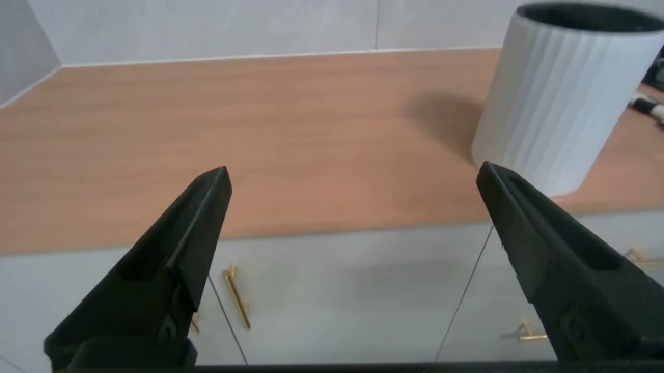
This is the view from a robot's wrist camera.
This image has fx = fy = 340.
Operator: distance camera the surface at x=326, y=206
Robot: I'd say 43.2cm.
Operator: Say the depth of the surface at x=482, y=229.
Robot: 45.6cm.
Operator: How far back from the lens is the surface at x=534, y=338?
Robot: Roughly 73.4cm from the viewpoint.
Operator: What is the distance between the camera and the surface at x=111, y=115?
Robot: Its depth is about 62.5cm.
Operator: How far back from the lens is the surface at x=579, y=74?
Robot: It's 34.6cm away.
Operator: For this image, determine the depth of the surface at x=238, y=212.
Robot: 42.4cm.
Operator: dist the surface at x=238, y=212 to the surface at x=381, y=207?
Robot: Close to 18.0cm.
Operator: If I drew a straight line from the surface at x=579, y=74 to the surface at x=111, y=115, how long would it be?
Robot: Somewhere around 72.2cm.
